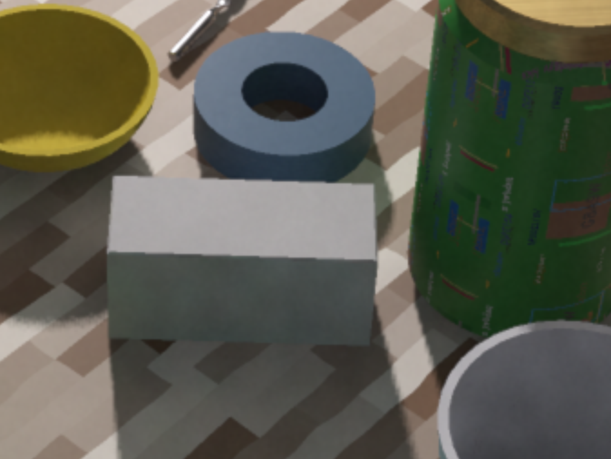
Q: What's the spatial distance between the point at (570, 71) and the point at (374, 218)? Give it in millimeters. Just the number.
A: 102
Q: How far is the point at (421, 178) from where the picture was taken? Give it in millimeters. Just the number.
A: 776
Q: What's the camera's distance to the point at (374, 218)? Give it in millimeters. Just the number.
A: 775
Q: What's the distance from my viewpoint to the point at (236, 117)? Give it in millimeters. Just the number.
A: 840
Q: What distance separates the point at (370, 62) from the camera? Give it in millimeters. Just the number.
A: 893
Q: Camera distance of the point at (71, 127)? Give it in millimeters. Just the number.
A: 854
Q: What distance is there between the point at (370, 62) and the point at (236, 117)? Give it in millimeters. Just the number.
A: 77
Q: Calculate the distance from the point at (368, 429) to the point at (71, 127). Give it in millimeters. Just the number.
A: 172
